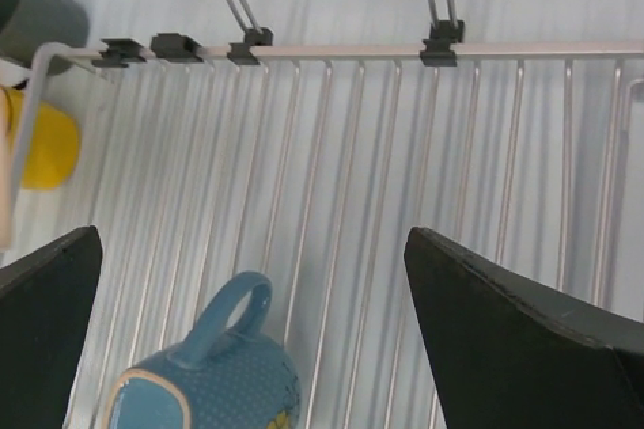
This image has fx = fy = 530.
Q: After a horizontal flip of the picture, which one should I tell a viewer is the leftmost, the blue mug located at 203,410 or the dark cup?
A: the blue mug
Q: Would a camera move just long enough to touch the dark cup be too short to touch the blue mug located at 203,410?
A: no
Q: If the dark cup were shoved to the left across the picture, would it head toward the edge or the middle?
A: the edge
Q: If the blue mug located at 203,410 swapped spots with whatever lies at the centre of the frame, would the centre item head left or right?
A: left
Q: If this were one lens of a stereo pair, which would show the smaller disparity between left and right images: the blue mug located at 203,410 or the dark cup?
A: the dark cup
Q: To get the yellow mug located at 55,145 centred in the shot as soon as possible, should the camera turn left or right?
A: left
